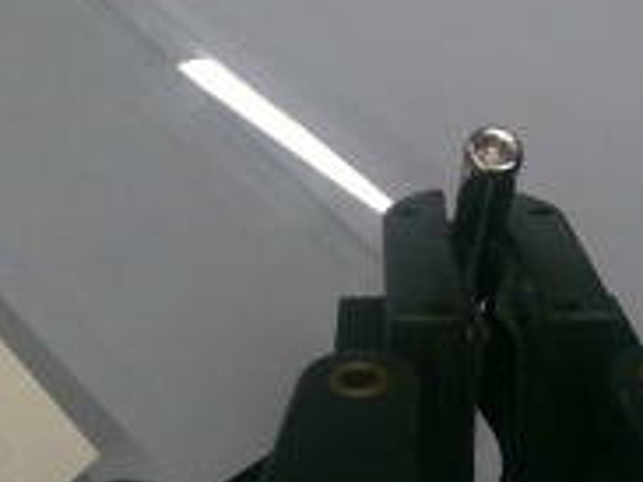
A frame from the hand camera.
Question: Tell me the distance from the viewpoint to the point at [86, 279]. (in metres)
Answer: 0.156 metres.

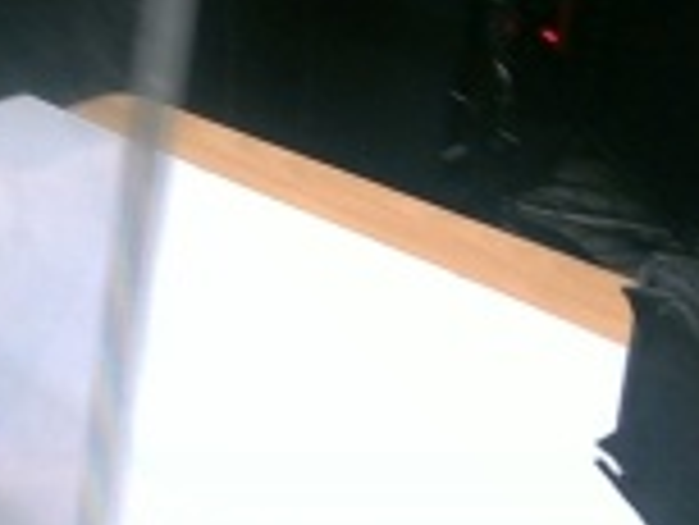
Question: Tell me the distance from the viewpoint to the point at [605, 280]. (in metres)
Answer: 0.619 metres.

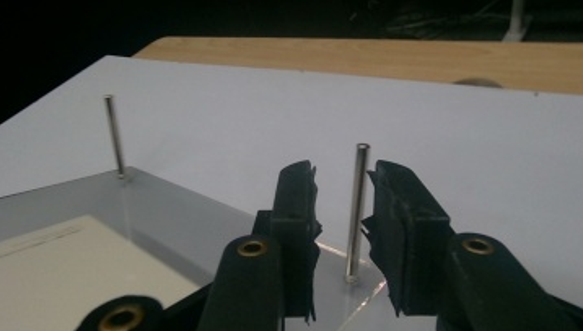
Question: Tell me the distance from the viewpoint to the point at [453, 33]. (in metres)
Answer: 1.560 metres.

